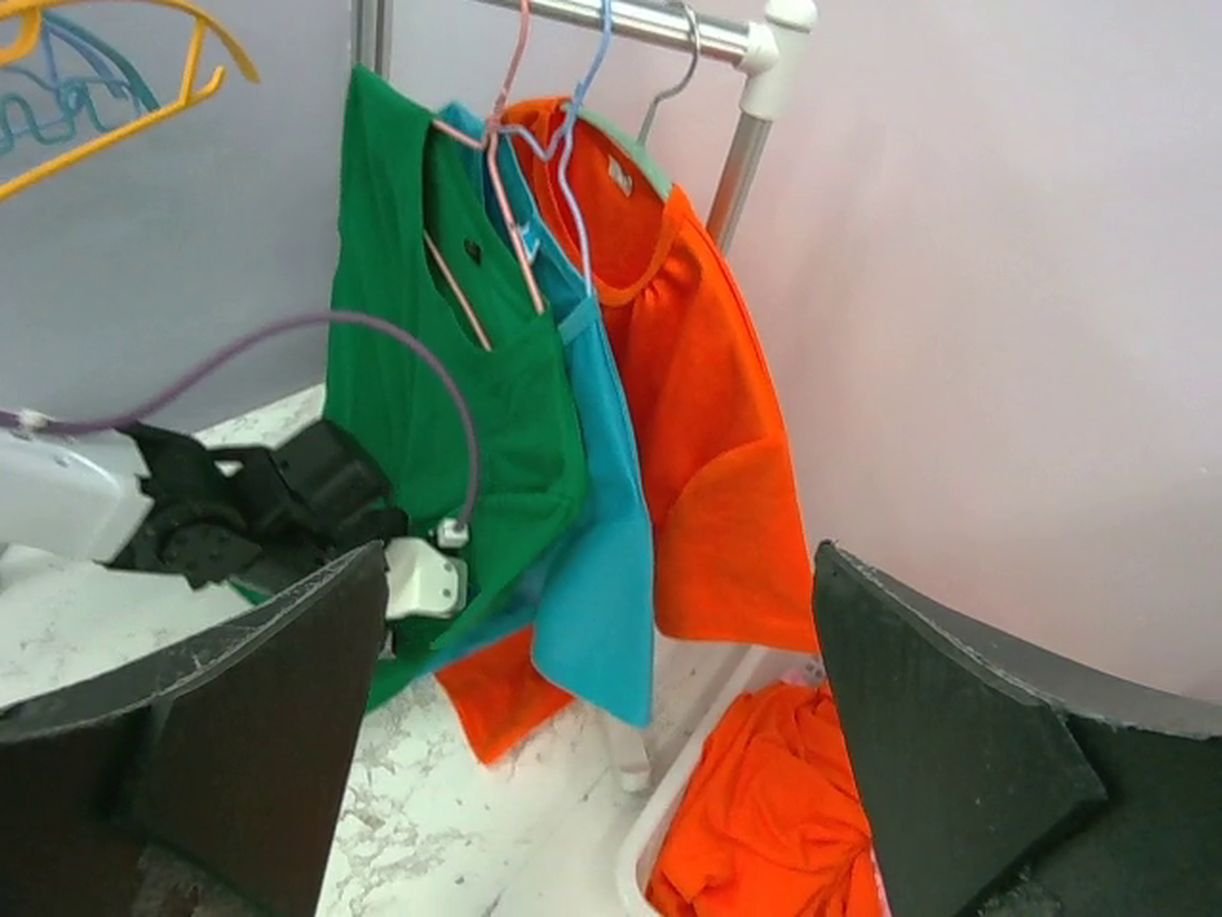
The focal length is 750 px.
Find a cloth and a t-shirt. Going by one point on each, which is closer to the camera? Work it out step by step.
Cloth: pixel (770, 830), depth ≈ 54.4 cm
T-shirt: pixel (732, 558), depth ≈ 43.9 cm
Comparison: 43.9 < 54.4
Closer: t-shirt
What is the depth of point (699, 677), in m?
0.75
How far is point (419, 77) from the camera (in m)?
0.79
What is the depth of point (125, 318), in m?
0.76
